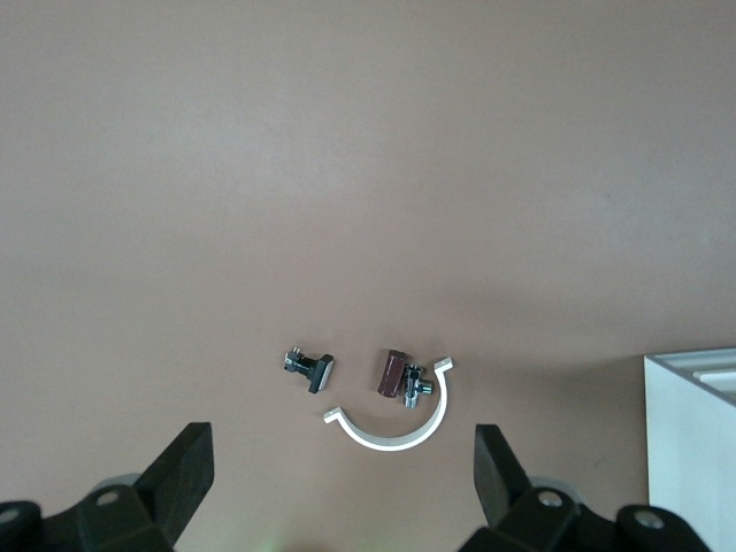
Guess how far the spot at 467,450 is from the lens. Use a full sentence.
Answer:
The estimated depth of the spot at 467,450 from the camera is 65.0 centimetres.
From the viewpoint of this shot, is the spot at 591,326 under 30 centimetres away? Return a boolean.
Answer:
false
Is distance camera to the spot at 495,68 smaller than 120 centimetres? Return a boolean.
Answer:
true
